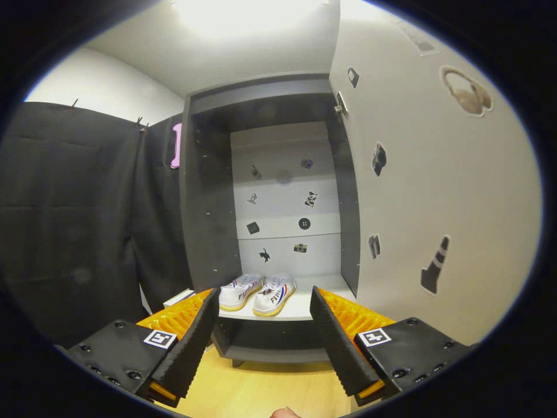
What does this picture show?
A gripper faces an open dark grey cabinet with a pair of white shoes on a shelf, stickers on its back and door, and a black curtain to the left.

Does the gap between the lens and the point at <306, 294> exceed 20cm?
Yes.

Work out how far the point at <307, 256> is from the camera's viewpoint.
The camera is 59.6cm from the point at <307, 256>.

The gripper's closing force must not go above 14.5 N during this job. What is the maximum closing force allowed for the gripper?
14.5 N

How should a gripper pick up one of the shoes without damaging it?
Grip it gently by the heel or sides and lift it slowly so the soft upper isn't crushed.

